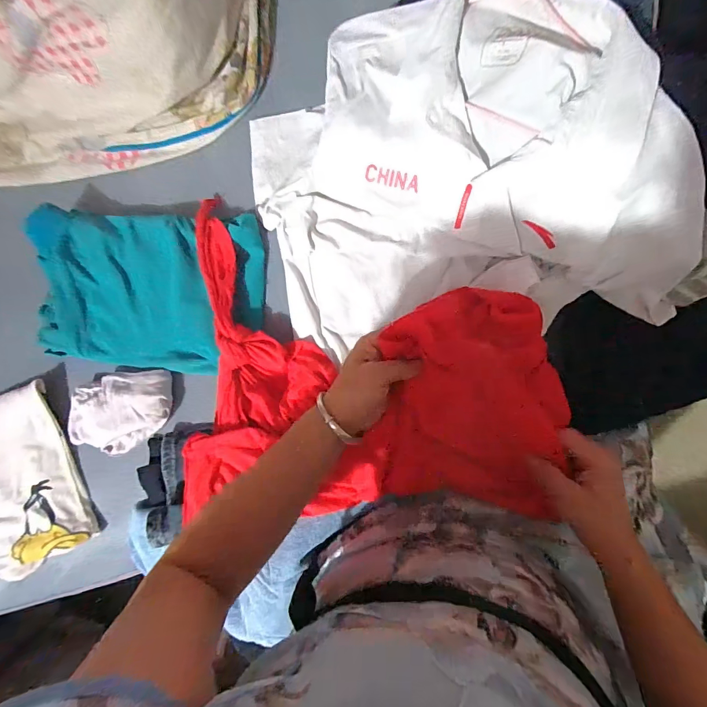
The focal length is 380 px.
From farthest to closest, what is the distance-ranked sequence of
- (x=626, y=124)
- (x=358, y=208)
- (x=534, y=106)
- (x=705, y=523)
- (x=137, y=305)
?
(x=705, y=523) > (x=137, y=305) > (x=358, y=208) > (x=534, y=106) > (x=626, y=124)

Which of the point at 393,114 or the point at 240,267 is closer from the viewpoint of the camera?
the point at 393,114

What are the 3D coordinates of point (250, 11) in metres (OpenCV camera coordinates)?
(-0.138, -0.461, 0.511)

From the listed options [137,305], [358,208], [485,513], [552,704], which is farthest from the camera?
[137,305]

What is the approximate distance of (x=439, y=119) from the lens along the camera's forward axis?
0.396 meters

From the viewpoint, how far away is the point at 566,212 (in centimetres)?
37.2

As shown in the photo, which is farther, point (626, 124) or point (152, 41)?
point (152, 41)

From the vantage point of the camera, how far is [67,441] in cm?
54.1

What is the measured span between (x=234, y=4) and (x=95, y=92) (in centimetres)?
22.0

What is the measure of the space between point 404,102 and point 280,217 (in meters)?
0.194

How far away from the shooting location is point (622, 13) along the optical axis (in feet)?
1.054

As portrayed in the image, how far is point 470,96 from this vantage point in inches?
15.18

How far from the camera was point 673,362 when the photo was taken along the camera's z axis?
44.5 cm

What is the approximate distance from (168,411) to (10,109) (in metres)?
0.496

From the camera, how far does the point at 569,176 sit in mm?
349

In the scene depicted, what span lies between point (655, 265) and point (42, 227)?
730 millimetres

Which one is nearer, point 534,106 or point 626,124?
point 626,124

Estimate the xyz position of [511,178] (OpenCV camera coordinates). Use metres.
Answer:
(0.160, -0.178, 0.385)

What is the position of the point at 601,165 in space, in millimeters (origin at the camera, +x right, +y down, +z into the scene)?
(217, -164, 331)

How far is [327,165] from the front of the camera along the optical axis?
1.490 ft

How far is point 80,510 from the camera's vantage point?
52.4 centimetres

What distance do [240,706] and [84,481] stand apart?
497 mm

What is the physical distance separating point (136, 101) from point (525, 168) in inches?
20.20
